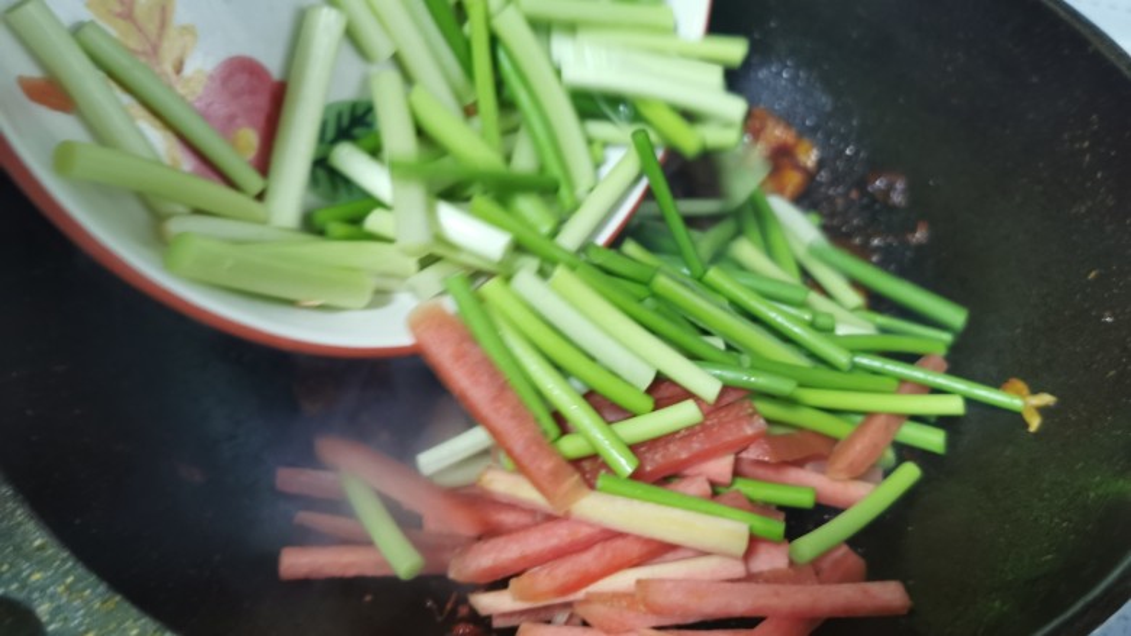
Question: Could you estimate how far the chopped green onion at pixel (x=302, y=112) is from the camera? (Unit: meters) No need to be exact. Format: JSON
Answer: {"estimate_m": 0.32}

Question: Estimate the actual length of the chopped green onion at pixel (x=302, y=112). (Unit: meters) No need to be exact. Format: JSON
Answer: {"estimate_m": 0.05}

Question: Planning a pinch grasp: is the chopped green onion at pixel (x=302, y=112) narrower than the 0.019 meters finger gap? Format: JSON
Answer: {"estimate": true}

